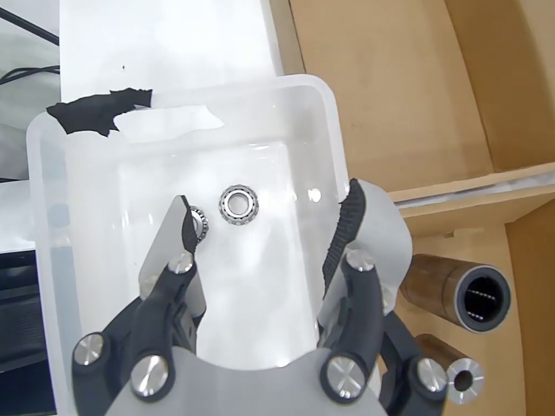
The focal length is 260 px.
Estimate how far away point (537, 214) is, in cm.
21.7
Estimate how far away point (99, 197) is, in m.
0.24
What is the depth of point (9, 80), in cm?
36.4
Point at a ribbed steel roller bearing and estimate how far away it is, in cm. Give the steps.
Location: (239, 204)
Edge pixels: (238, 184), (238, 225)
Size in the image = 225 - 184 = 41 px
Physical size ≈ 3.7 cm
Distance = focal length × physical size / size in the image = 260 × 3.7 / 41 = 23.5 cm
